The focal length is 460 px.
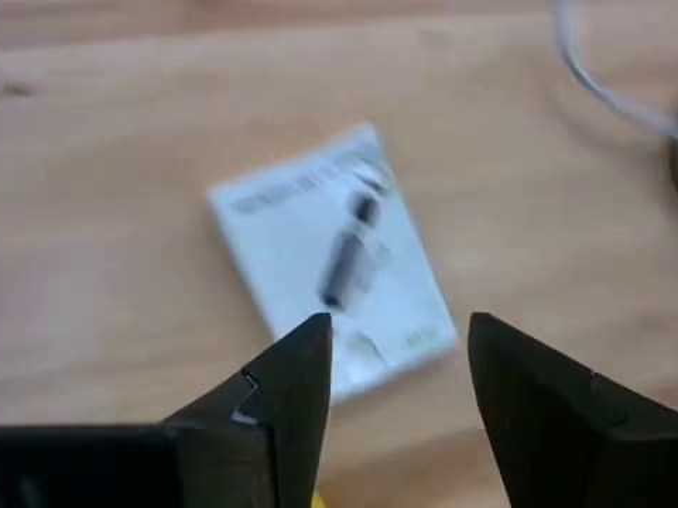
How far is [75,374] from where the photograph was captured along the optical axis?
0.232 meters

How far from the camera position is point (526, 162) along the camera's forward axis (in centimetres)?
24.6

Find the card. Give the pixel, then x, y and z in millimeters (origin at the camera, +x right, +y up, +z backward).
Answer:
(334, 260), at (-2, -3, -223)

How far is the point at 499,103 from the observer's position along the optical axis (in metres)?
0.242

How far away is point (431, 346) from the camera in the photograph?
23.2cm

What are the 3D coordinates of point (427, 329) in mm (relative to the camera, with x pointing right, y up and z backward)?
(45, -39, -232)

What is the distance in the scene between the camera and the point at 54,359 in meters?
0.230

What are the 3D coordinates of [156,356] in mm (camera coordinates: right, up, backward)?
(-92, -52, -235)

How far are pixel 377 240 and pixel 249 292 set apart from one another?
0.233 ft

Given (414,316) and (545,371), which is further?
(414,316)

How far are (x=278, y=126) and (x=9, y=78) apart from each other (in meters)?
0.122

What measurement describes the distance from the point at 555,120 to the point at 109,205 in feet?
0.776

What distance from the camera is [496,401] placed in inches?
3.38

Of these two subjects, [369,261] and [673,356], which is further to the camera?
[673,356]

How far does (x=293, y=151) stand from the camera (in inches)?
9.18

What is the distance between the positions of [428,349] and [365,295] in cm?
4.4

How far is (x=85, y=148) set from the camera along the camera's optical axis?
0.223 m

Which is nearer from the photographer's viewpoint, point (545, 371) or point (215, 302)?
point (545, 371)
